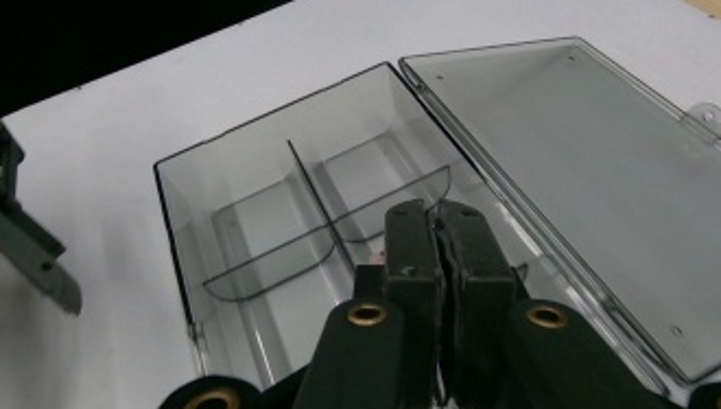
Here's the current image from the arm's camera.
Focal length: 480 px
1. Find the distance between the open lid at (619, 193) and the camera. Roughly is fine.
216 millimetres
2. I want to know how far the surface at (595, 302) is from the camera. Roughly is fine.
145 millimetres
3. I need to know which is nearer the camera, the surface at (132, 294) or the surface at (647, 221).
The surface at (647, 221)
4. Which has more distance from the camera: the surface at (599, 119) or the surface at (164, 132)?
The surface at (164, 132)
